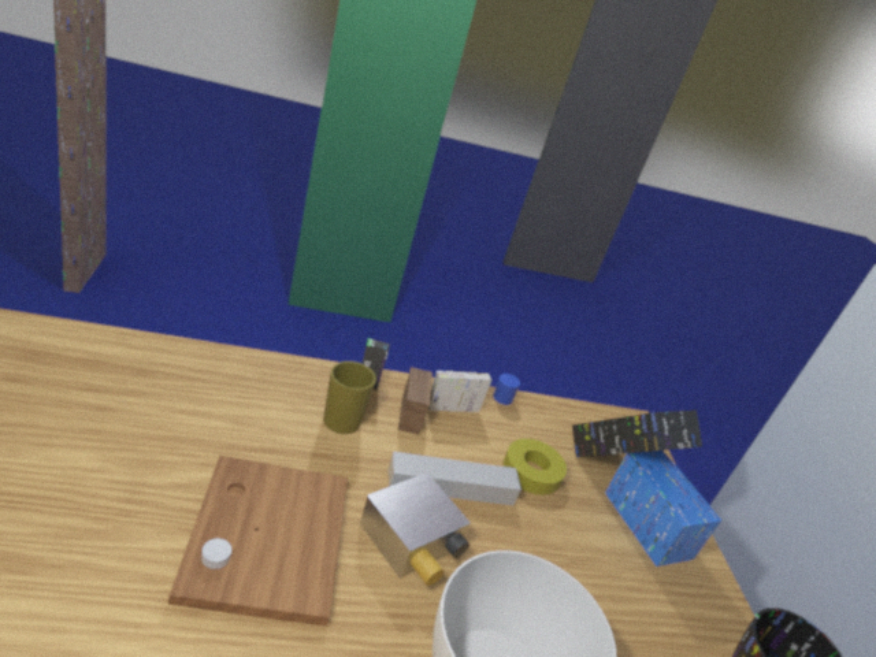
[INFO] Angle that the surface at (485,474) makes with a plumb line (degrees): 90
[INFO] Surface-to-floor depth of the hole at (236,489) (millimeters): 5
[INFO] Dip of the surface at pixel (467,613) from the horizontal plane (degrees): 70
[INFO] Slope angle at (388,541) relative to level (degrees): 90
